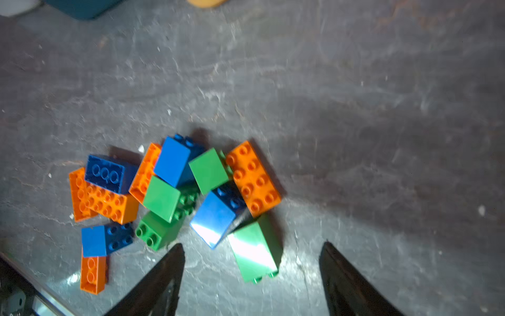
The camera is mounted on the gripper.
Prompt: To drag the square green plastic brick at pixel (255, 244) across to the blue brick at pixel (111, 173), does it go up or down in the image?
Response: up

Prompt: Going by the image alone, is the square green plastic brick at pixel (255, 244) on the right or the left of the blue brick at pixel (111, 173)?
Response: right

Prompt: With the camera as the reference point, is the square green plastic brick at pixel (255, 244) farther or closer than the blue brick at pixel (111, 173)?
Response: closer

